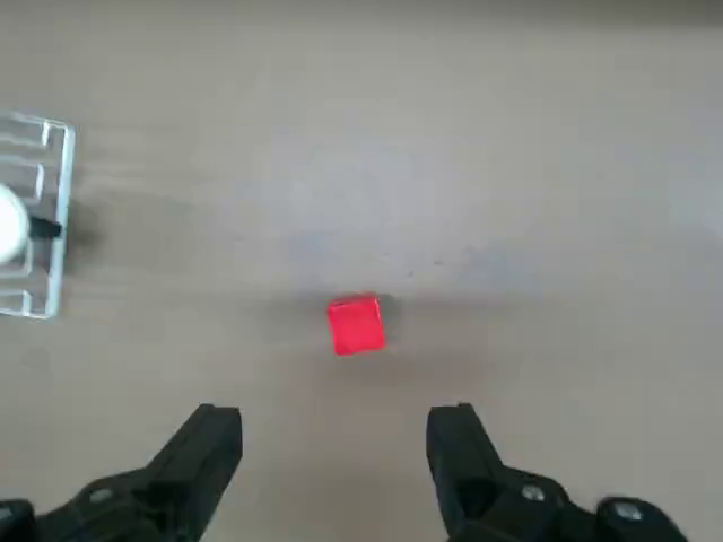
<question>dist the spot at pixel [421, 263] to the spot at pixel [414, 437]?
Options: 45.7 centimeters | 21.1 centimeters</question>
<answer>21.1 centimeters</answer>
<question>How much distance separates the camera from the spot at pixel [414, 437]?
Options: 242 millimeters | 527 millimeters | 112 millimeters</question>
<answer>527 millimeters</answer>
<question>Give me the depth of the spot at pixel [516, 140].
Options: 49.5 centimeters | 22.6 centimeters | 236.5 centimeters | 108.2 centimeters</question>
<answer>49.5 centimeters</answer>
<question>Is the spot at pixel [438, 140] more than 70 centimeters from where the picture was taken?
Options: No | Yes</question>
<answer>No</answer>
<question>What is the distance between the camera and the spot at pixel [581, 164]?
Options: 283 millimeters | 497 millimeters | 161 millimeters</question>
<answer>497 millimeters</answer>
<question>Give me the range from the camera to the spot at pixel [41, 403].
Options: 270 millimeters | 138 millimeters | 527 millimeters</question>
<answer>527 millimeters</answer>
